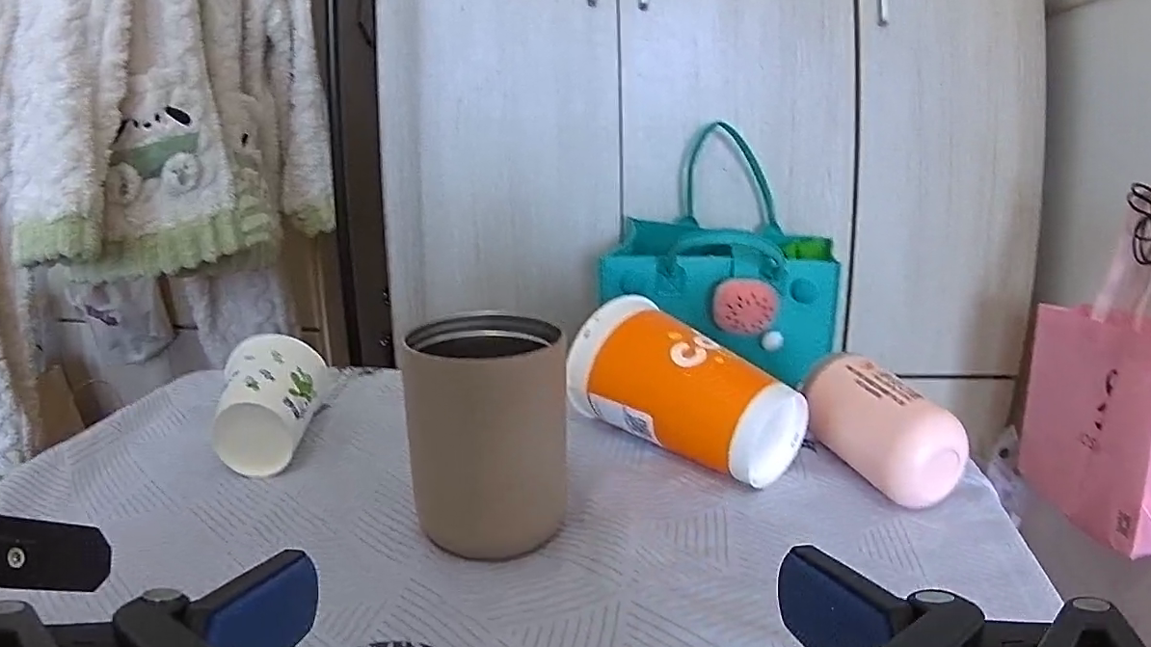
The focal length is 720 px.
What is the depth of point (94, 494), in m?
0.375
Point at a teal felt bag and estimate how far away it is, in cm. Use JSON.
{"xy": [759, 292], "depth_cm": 79.0}
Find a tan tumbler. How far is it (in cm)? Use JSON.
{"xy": [486, 401], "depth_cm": 29.4}
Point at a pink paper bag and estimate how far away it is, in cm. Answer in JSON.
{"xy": [1107, 405], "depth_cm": 67.4}
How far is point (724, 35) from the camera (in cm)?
88.5
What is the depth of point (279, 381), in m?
0.410
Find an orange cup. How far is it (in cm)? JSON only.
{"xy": [646, 375], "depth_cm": 41.1}
